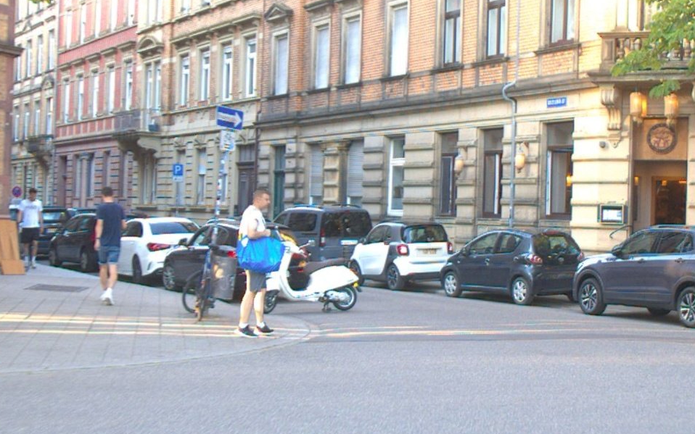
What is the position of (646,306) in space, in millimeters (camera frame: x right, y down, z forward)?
(5117, 1450, 20079)

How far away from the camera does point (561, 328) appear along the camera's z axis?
17.2m

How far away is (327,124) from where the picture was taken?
37707 mm

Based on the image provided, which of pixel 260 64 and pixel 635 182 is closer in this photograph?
pixel 635 182

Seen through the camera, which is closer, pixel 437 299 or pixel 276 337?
pixel 276 337

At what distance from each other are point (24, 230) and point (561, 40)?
13702mm

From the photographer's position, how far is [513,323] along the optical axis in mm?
17861

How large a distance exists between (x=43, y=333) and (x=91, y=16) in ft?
159

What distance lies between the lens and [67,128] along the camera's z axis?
63.6 m

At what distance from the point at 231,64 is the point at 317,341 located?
31.2 m

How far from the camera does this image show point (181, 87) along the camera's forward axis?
49376mm

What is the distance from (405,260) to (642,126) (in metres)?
5.99

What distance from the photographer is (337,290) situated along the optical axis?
64.2ft

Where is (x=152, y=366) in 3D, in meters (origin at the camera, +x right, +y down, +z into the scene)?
(-2.04, 1.49, 12.24)

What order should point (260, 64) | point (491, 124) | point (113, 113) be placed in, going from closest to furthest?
1. point (491, 124)
2. point (260, 64)
3. point (113, 113)

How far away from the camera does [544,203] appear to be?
28.0 meters

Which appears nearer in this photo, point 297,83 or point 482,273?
point 482,273

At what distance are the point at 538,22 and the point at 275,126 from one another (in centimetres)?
1443

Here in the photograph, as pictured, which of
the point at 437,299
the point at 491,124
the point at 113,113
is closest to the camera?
the point at 437,299

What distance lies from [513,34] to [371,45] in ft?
23.2

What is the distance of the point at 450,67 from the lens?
31.9 m

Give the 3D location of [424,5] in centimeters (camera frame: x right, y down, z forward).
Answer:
(216, -567, 3290)

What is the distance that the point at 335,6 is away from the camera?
37545 mm
